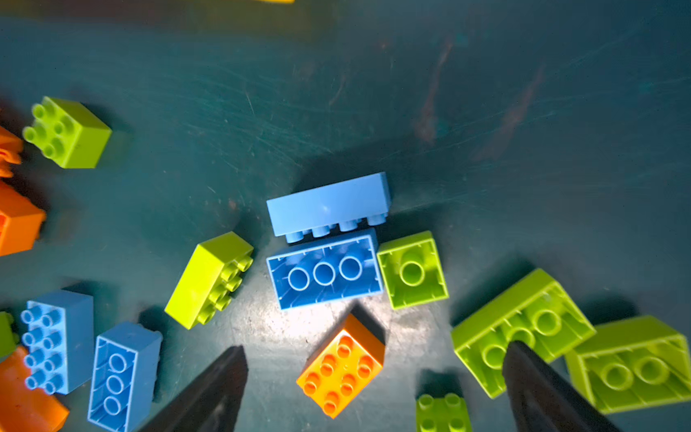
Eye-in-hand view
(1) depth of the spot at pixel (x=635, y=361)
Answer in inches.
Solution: Approximately 5.3 in.
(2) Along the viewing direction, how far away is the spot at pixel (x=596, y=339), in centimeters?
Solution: Approximately 14.1 cm.
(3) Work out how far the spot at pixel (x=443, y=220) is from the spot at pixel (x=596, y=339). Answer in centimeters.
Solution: Approximately 9.8 cm.
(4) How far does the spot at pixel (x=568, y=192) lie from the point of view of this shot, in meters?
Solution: Approximately 0.147 m.
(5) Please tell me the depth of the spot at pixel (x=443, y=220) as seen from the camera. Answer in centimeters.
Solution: Approximately 16.4 cm.
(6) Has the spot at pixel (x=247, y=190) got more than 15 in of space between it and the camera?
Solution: No.
